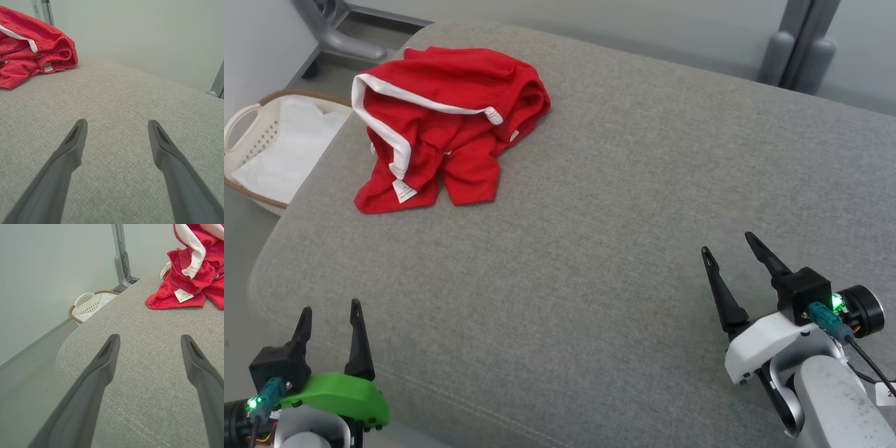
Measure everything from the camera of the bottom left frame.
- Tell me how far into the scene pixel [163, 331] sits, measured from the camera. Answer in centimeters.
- around 21.6 cm
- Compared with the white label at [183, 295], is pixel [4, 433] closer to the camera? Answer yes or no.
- no
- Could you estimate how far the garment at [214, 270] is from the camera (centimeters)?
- around 21.3 cm
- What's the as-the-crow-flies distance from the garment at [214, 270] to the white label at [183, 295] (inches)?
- around 2.5 in
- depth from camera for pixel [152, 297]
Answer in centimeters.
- around 25.5 cm
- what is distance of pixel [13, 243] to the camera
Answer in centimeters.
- around 50.7 cm
